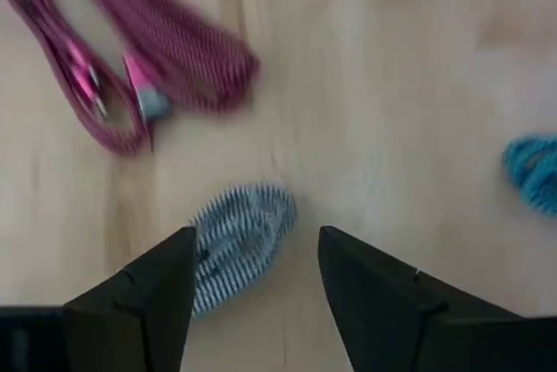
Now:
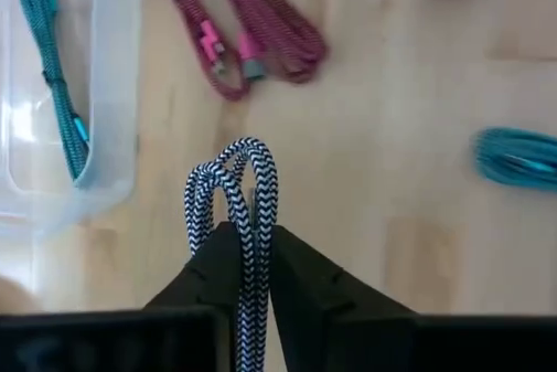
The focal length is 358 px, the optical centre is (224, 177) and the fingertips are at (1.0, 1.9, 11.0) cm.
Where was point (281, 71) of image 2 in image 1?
[195, 100]
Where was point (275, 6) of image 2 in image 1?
[172, 14]
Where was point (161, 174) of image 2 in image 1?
[23, 289]
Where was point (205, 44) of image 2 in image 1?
[76, 75]
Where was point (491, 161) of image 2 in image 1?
[542, 185]
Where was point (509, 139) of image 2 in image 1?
[551, 152]
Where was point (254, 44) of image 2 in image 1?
[149, 67]
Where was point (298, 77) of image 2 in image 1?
[221, 106]
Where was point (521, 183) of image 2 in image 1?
out of view
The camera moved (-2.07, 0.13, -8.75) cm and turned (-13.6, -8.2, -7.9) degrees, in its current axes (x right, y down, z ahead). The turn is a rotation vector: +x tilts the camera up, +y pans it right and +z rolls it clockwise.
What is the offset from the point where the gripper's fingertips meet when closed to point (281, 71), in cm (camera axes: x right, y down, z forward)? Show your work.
Same point in image 1: (195, 100)
Lens distortion: small
Without the rotation = (195, 100) rotated by (13.6, 8.2, 7.9) degrees = (264, 4)
Parallax in y = 4 - 71 = -67 px
Pixels from centre = 4 - 177 = -173 px
Depth = (focal length * move down - pixels from centre * move ahead) / parallax = (358 * 0.13 - (-173) * (-8.75)) / (-67) = (46.54 - 1513.75) / (-67) = -1467.21 / (-67) = 21.9 cm
Right of the camera = (x - centre x) * depth / focal length = (281 - 224) * 21.9 / 358 = 3.5 cm
Down from the camera = (y - centre y) * depth / focal length = (71 - 177) * 21.9 / 358 = -6.5 cm
Offset = (right, down, depth) - fingertips = (3.5, -6.5, 21.9) - (1.0, 1.9, 11.0) = (2.5, -8.4, 10.9) cm
Would closing now pinch that exact spot? no
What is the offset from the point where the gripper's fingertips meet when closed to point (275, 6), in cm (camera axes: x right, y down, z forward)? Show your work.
Same point in image 1: (172, 14)
Lens distortion: small
Without the rotation = (172, 14) rotated by (13.6, 8.2, 7.9) degrees = (252, -105)
Parallax in y = -105 - 6 = -111 px
Pixels from centre = -105 - 177 = -282 px
Depth = (focal length * move down - pixels from centre * move ahead) / parallax = (358 * 0.13 - (-282) * (-8.75)) / (-111) = (46.54 - 2467.5) / (-111) = -2420.96 / (-111) = 21.8 cm
Right of the camera = (x - centre x) * depth / focal length = (275 - 224) * 21.8 / 358 = 3.1 cm
Down from the camera = (y - centre y) * depth / focal length = (6 - 177) * 21.8 / 358 = -10.4 cm
Offset = (right, down, depth) - fingertips = (3.1, -10.4, 21.8) - (1.0, 1.9, 11.0) = (2.1, -12.3, 10.8) cm
Would closing now pinch that exact spot? no
